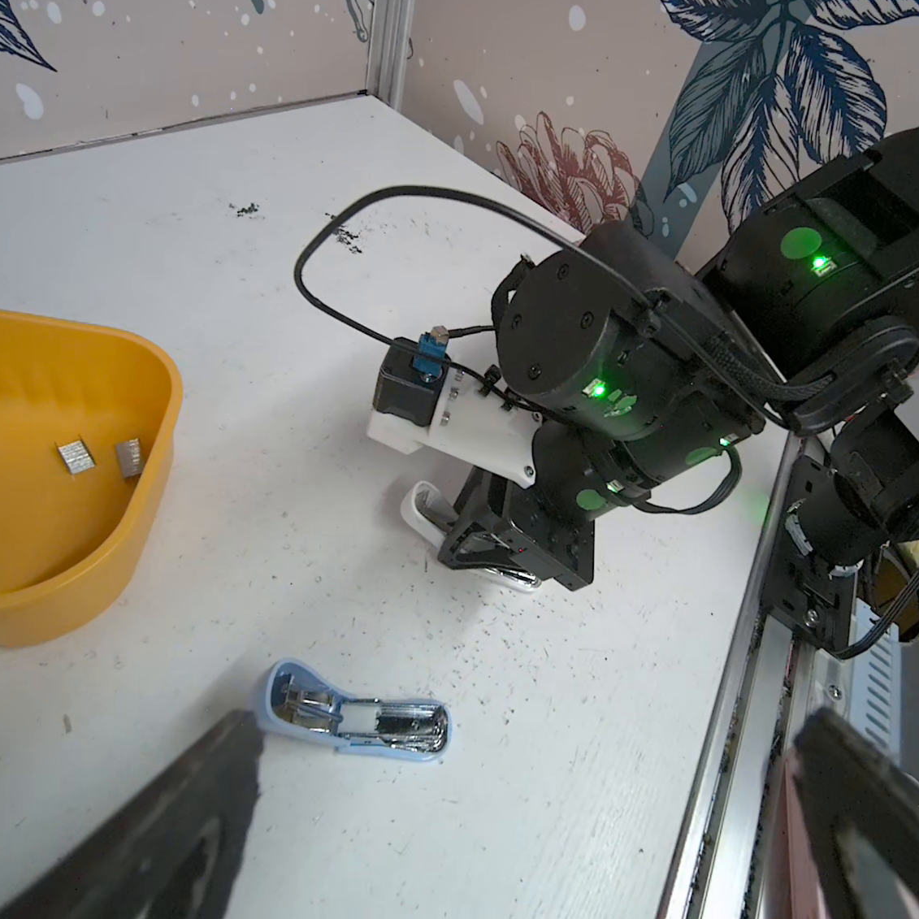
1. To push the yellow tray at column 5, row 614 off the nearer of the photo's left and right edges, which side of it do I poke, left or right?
right
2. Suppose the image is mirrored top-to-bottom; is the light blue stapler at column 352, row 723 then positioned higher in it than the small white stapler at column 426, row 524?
yes
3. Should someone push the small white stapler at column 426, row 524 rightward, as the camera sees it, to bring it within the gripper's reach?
yes
